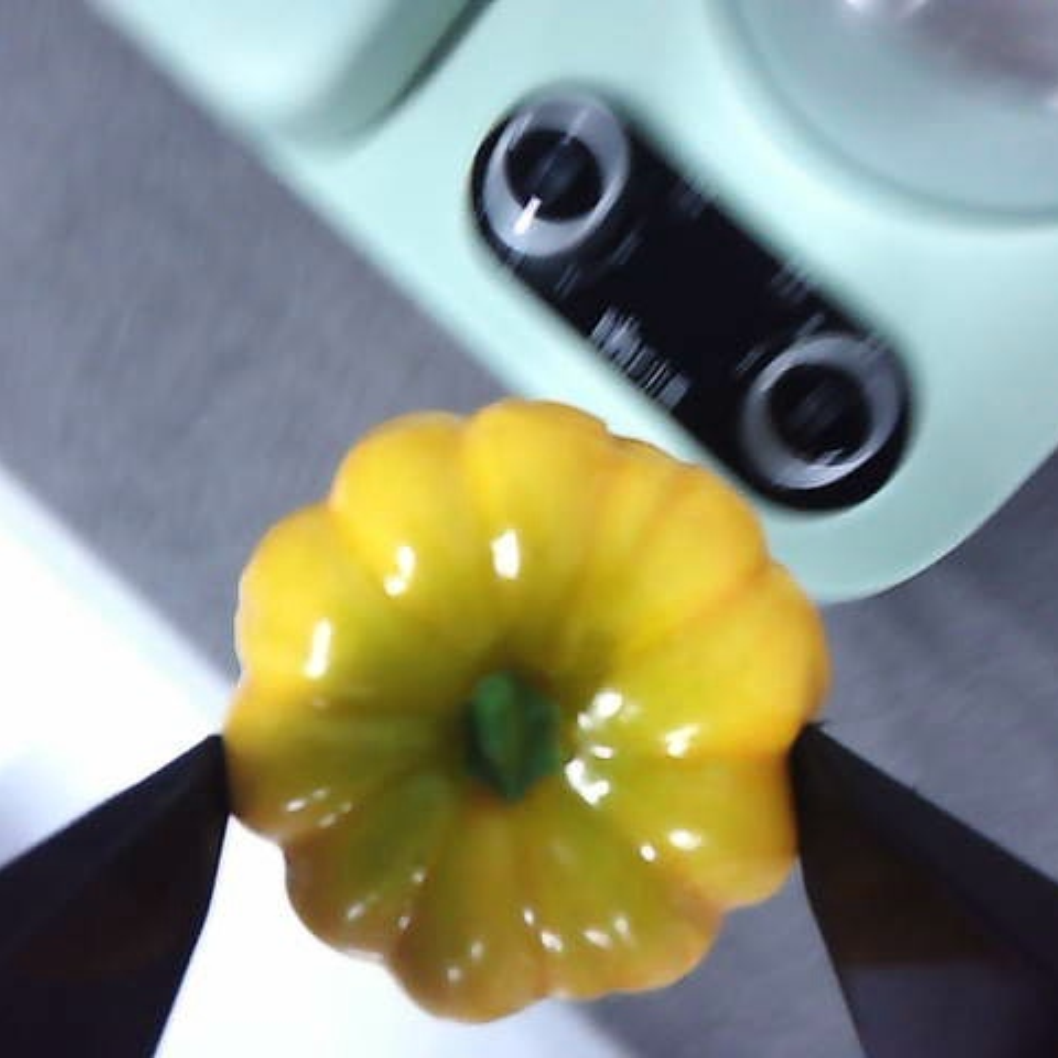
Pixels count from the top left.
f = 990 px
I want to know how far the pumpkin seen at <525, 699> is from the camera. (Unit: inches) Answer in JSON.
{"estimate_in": 4.5}
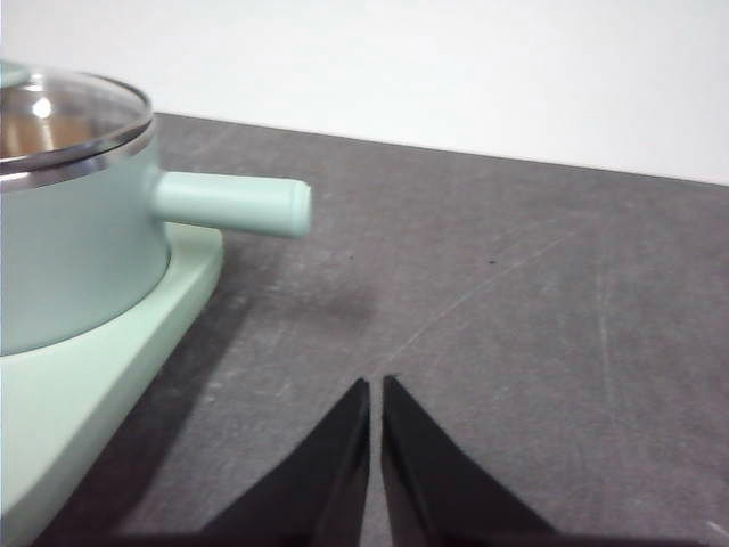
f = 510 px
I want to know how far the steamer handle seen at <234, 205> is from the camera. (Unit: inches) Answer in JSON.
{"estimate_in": 10.4}
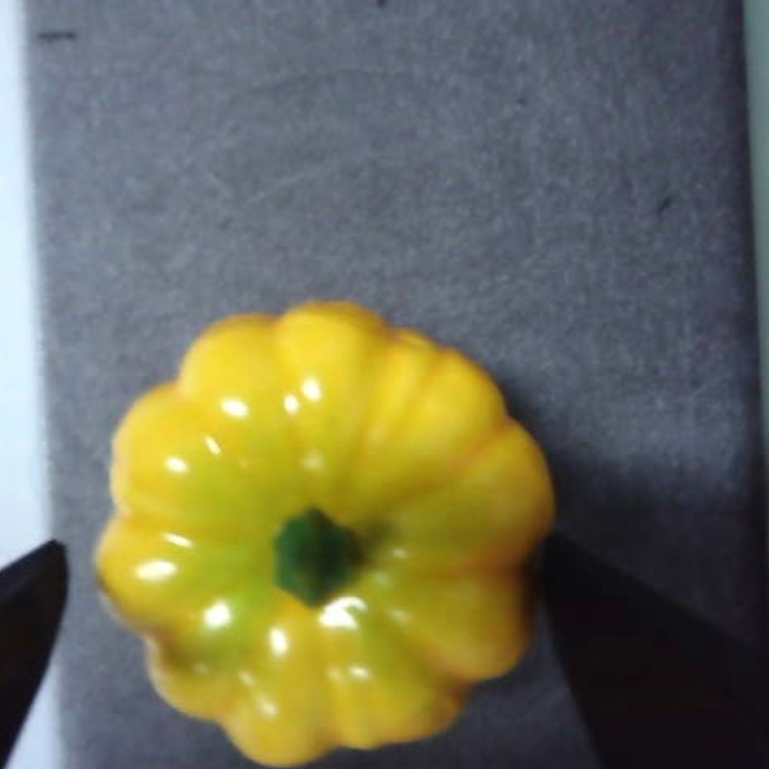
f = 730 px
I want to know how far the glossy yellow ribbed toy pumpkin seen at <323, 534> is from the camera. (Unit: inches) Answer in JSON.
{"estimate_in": 4.2}
